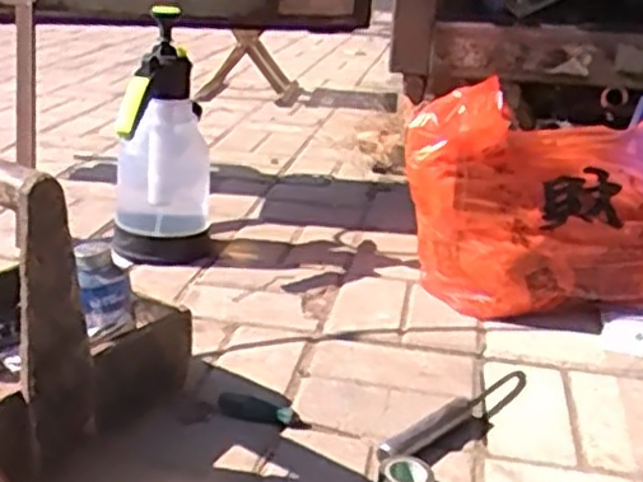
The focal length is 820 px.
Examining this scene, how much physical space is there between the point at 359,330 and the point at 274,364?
5.44 inches

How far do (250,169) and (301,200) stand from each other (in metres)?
0.179

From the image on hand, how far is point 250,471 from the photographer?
76.2 cm

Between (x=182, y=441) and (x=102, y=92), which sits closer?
(x=182, y=441)

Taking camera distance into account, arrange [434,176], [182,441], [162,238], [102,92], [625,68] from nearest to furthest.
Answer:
[182,441], [434,176], [162,238], [625,68], [102,92]

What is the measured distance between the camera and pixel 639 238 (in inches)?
43.24

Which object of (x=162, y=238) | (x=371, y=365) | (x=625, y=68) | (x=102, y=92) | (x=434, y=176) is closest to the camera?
(x=371, y=365)

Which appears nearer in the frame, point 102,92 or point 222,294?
point 222,294

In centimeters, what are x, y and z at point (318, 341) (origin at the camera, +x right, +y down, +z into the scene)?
(-0.3, 12.3, 100.2)

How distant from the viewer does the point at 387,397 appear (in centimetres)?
88.2

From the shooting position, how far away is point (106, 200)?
136.6cm

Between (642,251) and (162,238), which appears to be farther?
(162,238)

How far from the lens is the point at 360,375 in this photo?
0.936 metres

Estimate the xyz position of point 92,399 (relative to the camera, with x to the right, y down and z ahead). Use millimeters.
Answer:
(-205, 142, 725)

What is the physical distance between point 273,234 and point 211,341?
0.390m

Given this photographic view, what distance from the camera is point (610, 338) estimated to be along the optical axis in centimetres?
103.1

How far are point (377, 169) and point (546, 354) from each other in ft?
2.538

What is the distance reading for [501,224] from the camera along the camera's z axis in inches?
41.40

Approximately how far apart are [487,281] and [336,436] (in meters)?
0.351

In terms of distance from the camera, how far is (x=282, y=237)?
1362mm

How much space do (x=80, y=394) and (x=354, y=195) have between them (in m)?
0.919

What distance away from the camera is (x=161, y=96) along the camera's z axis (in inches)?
44.75

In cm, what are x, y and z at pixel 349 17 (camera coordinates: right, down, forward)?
(4.9, -39.7, 146.0)
